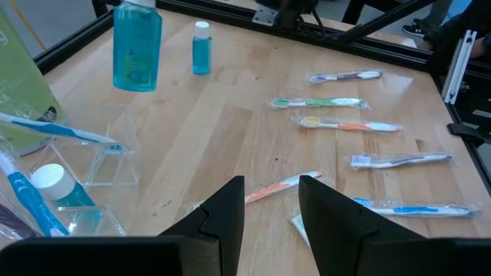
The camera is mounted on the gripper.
Operator: In the camera image, the small teal bottle at x=136, y=18 is present on which side of the toothbrush at x=28, y=195: right or left?
Robot: Right.
Operator: Which way would a fan aimed from the toothbrush at x=28, y=195 at the small teal bottle at x=136, y=18 push the air, right or left as seen by the camera?
Robot: Right.
Operator: If objects were handed over in order from the top of the image to the bottom, which of the toothbrush at x=28, y=195 or the small teal bottle at x=136, y=18 would be handed over last?
Robot: The toothbrush.
